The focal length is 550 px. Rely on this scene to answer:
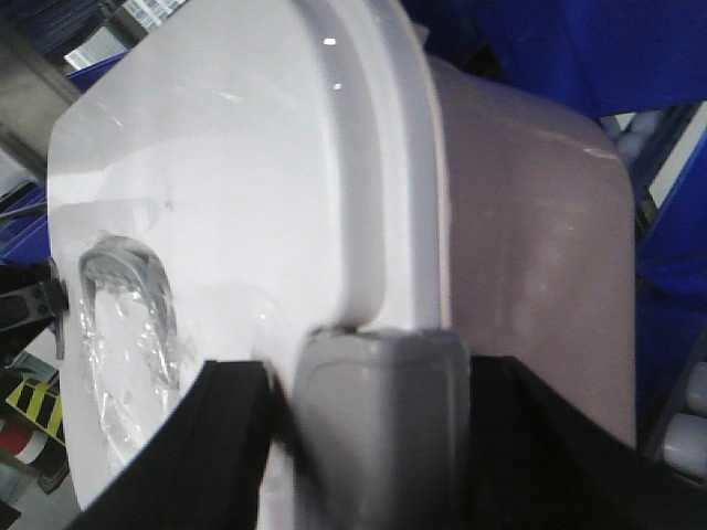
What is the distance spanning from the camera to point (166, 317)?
168 millimetres

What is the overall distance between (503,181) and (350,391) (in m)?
0.081

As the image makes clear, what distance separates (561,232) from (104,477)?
0.712ft

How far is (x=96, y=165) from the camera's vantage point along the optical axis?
21.7cm

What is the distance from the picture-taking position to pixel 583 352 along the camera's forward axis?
0.543 ft

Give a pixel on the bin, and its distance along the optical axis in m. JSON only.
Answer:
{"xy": [253, 167], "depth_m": 0.121}

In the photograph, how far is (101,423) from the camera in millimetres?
237

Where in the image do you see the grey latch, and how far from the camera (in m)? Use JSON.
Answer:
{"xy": [381, 407], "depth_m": 0.087}

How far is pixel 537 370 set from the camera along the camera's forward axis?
151 millimetres

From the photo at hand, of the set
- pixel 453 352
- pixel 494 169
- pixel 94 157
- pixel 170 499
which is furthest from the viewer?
pixel 94 157

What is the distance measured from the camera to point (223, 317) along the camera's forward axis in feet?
0.442

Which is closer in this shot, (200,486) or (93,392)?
(200,486)

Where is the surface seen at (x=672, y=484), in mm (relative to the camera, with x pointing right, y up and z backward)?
(39, -30, -69)

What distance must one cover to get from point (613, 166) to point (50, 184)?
0.887 feet

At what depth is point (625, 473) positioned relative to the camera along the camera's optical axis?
7.2 cm

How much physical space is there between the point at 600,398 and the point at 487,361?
0.085 m

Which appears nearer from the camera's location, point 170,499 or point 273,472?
point 170,499

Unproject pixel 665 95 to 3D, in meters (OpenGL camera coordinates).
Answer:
(0.280, 0.137, -0.500)

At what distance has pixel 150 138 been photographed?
17.2 centimetres
